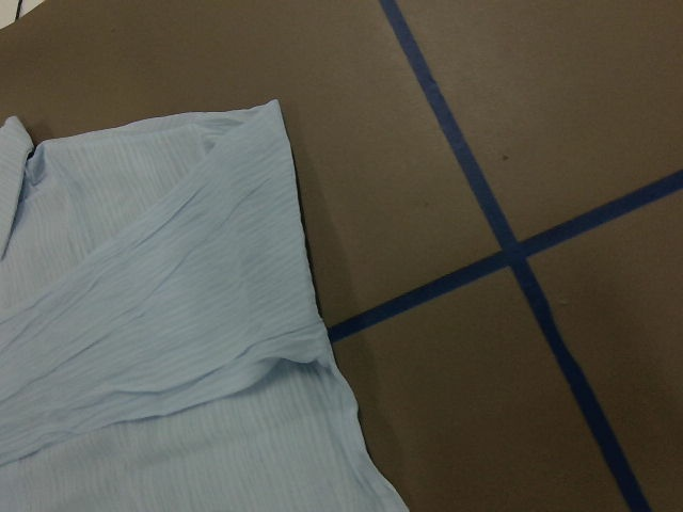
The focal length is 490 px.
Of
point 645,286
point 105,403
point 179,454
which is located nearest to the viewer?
point 645,286

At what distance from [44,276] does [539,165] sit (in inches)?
14.92

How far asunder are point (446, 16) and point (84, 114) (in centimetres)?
30.5

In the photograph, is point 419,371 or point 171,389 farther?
point 171,389

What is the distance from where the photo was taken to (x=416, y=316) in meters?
0.301

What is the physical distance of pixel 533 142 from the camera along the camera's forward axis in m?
0.301

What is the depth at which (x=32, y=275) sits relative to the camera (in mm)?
401

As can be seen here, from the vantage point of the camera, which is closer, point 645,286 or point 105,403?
point 645,286

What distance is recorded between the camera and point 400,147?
326mm

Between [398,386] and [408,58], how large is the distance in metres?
0.218

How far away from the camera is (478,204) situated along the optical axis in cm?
30.3

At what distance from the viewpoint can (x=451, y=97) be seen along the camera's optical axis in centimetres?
32.2

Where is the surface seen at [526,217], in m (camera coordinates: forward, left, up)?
(0.294, -0.109, 0.022)

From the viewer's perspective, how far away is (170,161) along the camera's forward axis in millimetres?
379

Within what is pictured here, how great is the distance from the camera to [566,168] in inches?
11.50

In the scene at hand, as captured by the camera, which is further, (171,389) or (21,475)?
(21,475)

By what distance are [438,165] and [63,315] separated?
0.303 m

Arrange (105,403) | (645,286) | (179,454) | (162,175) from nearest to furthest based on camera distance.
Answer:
(645,286) < (179,454) < (105,403) < (162,175)

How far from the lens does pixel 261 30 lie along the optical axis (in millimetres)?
379

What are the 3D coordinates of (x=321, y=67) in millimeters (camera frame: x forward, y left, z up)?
(357, 15, 135)

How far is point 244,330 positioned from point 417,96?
0.193m

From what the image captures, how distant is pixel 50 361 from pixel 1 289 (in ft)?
0.284

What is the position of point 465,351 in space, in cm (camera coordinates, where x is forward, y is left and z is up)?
(28.9, -7.2, -5.7)
